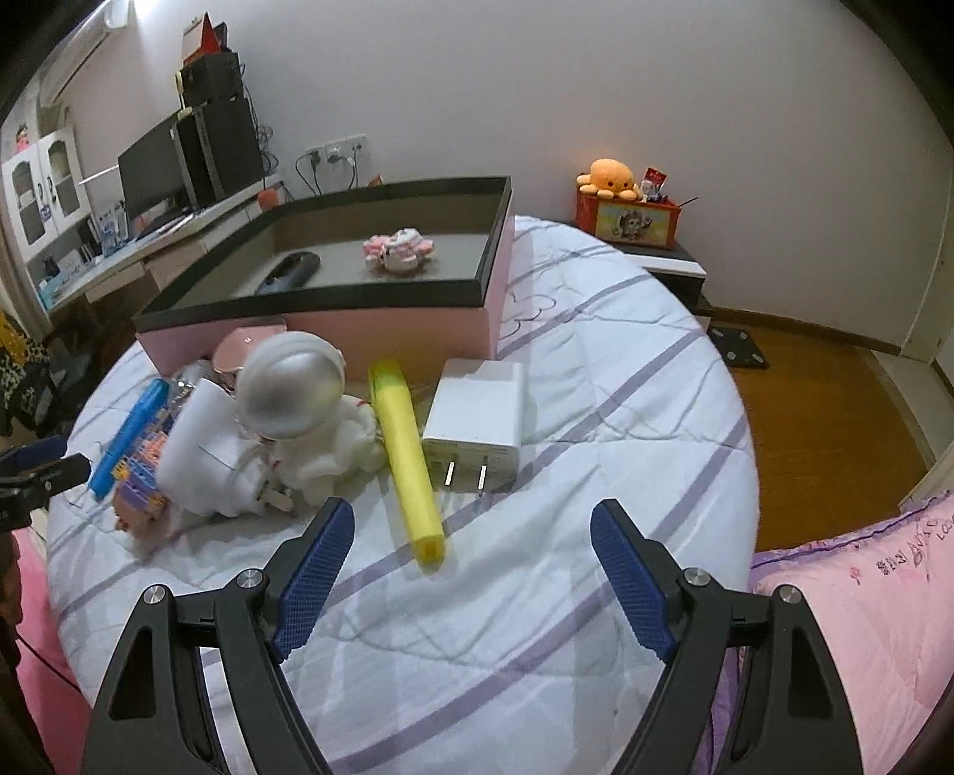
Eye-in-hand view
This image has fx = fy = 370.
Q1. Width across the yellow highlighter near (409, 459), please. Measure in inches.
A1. 0.5

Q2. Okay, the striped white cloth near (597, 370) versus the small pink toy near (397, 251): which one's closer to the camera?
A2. striped white cloth

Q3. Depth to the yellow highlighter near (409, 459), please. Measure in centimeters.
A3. 13.2

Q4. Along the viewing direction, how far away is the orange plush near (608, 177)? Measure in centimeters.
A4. 89.3

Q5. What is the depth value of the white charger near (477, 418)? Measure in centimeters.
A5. 14.7

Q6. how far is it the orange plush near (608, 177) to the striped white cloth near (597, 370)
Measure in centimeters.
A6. 103.6

